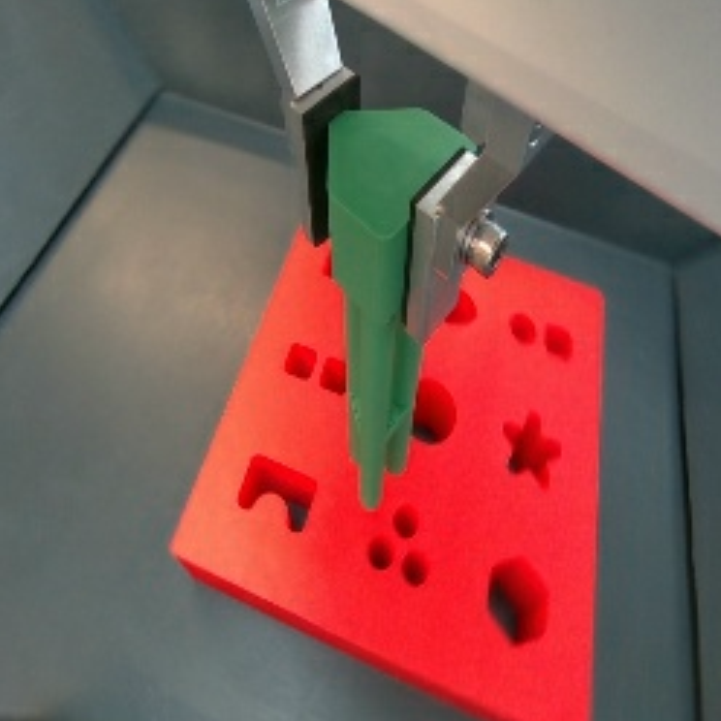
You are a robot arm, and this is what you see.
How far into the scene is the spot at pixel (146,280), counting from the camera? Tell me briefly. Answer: The spot at pixel (146,280) sits about 380mm away.
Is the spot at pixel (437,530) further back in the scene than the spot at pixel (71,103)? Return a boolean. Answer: false
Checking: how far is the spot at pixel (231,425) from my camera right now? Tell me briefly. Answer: Somewhere near 278mm.
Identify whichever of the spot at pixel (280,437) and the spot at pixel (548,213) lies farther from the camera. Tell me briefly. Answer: The farther one is the spot at pixel (548,213).
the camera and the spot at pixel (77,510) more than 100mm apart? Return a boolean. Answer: true
